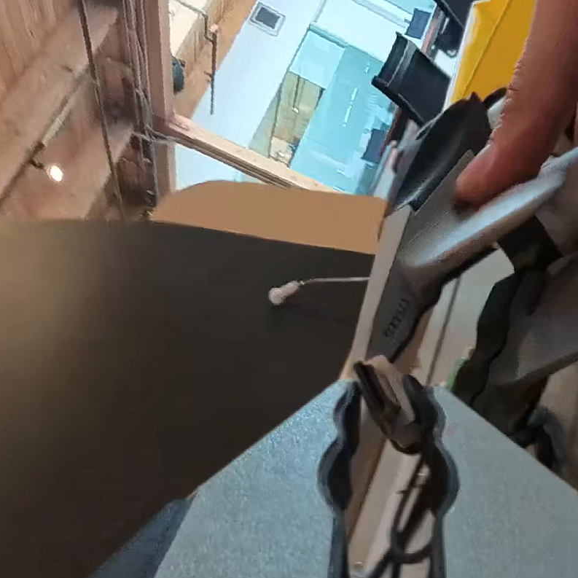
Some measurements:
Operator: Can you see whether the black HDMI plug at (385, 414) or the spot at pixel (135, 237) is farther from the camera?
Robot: The spot at pixel (135, 237) is the farther one.
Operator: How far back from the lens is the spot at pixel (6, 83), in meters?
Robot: The spot at pixel (6, 83) sits about 5.162 meters away.
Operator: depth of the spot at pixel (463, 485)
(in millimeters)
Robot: Close to 89 millimeters.
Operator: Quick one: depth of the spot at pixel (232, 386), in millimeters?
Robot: The spot at pixel (232, 386) sits about 384 millimeters away.
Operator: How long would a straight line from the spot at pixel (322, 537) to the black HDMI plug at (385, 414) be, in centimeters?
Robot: Close to 5.1 centimeters.
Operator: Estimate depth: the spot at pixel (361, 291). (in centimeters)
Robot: 38.4 centimeters from the camera.
